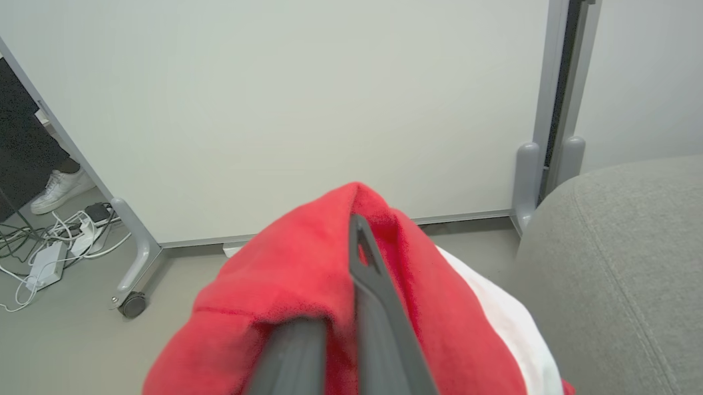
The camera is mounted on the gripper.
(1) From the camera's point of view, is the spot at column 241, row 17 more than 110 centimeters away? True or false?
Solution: false
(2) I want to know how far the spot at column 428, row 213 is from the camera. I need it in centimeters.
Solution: about 75.1 centimeters
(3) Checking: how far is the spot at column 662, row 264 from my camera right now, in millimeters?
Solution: about 255 millimeters
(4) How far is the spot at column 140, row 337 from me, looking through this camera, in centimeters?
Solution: about 73.2 centimeters
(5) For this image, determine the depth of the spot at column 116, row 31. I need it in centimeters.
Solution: about 55.8 centimeters
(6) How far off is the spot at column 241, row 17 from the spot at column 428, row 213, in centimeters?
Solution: about 53.5 centimeters
